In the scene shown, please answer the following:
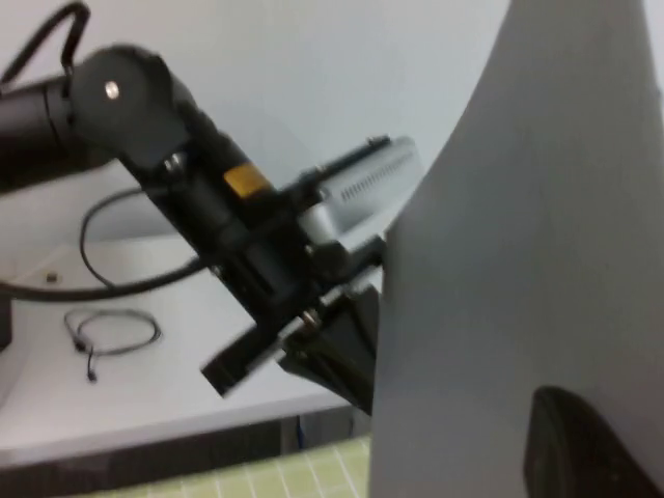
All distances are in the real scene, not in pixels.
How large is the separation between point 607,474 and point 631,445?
0.047 feet

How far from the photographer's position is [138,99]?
34.3 centimetres

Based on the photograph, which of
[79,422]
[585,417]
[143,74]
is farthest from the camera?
[79,422]

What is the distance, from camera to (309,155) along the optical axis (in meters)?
0.998

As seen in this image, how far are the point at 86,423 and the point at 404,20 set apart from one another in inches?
27.88

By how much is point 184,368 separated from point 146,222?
11.85 inches

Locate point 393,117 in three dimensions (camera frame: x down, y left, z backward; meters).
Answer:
(-0.224, -0.113, -1.011)

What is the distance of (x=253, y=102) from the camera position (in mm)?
917

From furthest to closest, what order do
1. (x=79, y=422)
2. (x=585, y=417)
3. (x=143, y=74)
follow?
(x=79, y=422) → (x=143, y=74) → (x=585, y=417)

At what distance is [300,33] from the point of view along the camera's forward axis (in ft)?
2.915

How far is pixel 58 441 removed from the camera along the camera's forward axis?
2.451ft

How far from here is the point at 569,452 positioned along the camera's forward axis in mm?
87

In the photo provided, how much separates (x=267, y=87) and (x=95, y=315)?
16.26 inches

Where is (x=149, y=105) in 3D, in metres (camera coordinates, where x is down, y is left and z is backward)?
(-0.083, 0.095, -0.344)

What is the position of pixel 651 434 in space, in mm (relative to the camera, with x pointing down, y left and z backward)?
(26, -47, -92)

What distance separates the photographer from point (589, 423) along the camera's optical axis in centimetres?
9.5

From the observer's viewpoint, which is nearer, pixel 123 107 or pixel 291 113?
pixel 123 107

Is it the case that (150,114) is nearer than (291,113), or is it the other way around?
(150,114)

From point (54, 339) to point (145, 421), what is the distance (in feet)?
0.641

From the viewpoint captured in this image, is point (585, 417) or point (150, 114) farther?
point (150, 114)

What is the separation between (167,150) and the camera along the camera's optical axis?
350 millimetres

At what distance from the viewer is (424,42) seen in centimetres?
96.3
